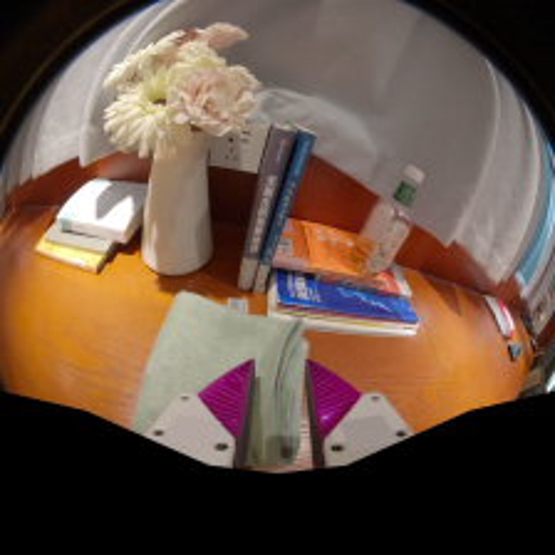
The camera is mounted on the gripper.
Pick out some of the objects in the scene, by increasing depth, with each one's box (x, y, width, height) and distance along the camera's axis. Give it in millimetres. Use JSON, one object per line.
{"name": "blue book", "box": [253, 124, 64, 168], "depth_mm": 185}
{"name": "gray book", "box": [238, 124, 59, 166], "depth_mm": 188}
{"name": "white vase", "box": [141, 131, 72, 144], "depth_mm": 282}
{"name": "clear bottle", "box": [352, 166, 72, 107], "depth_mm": 299}
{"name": "white power outlet", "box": [211, 121, 59, 52], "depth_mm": 309}
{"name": "blue book", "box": [275, 270, 144, 55], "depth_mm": 331}
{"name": "orange book", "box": [273, 218, 138, 79], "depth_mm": 381}

